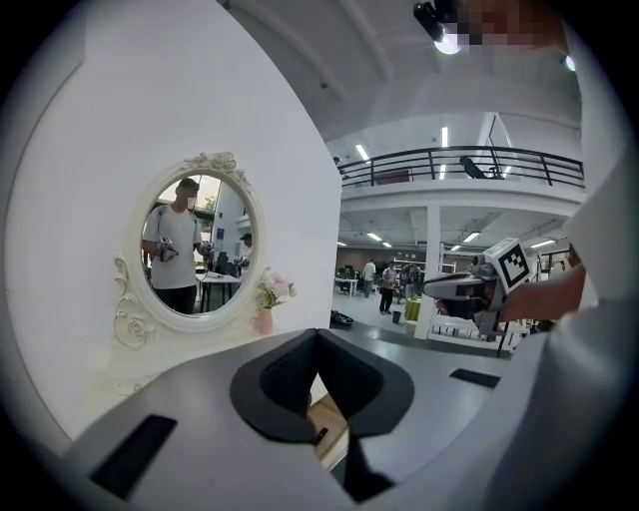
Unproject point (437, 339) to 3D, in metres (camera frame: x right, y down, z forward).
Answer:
(2.260, 1.574, 2.142)

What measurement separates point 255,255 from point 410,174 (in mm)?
3293

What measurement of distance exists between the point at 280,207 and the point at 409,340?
2862 mm

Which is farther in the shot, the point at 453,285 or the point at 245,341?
the point at 245,341

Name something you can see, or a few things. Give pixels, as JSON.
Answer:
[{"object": "drawer", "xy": [329, 424]}]

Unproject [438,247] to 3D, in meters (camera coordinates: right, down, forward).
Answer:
(2.028, -0.144, 2.099)

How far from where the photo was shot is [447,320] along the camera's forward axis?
2246 millimetres

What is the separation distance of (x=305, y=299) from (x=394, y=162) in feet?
11.09

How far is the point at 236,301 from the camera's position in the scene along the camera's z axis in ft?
1.95

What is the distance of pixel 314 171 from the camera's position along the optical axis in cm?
98.6

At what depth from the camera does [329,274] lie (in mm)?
1255

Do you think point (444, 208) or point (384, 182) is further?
point (384, 182)

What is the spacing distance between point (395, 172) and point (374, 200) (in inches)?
31.86

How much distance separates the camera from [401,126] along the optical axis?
9.583ft

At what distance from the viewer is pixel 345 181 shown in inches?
133.70

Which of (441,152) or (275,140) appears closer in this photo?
(275,140)

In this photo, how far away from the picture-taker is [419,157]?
242.1 centimetres

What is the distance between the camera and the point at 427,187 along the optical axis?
85.64 inches
